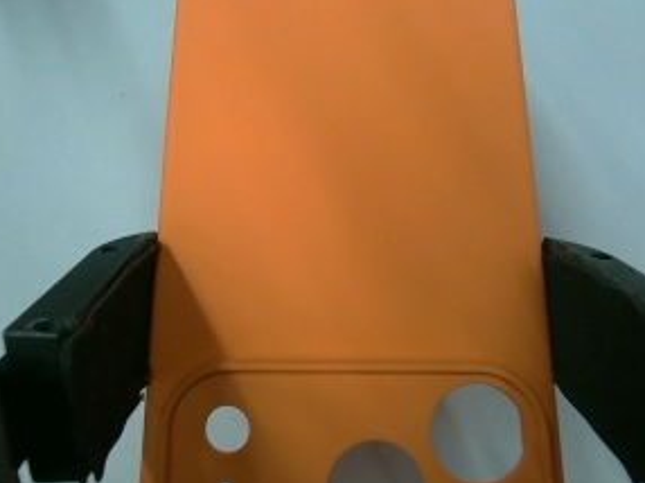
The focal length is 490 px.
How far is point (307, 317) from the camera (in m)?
0.08
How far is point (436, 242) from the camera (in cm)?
8.5
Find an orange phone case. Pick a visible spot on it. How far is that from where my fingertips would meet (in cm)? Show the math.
Where the fingertips would meet: pixel (337, 254), depth ≈ 11.2 cm
Orange phone case: pixel (348, 287), depth ≈ 8.2 cm
Ahead = object depth - fingertip depth = 8.2 - 11.2 = -3.0 cm
Right of the fingertips ≈ 0.0 cm
Down from the fingertips ≈ 0.4 cm
Total distance = √(ahead² + right² + down²) = √((-3.0)² + 0.0² + 0.4²) = 3.0 cm
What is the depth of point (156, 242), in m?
0.09
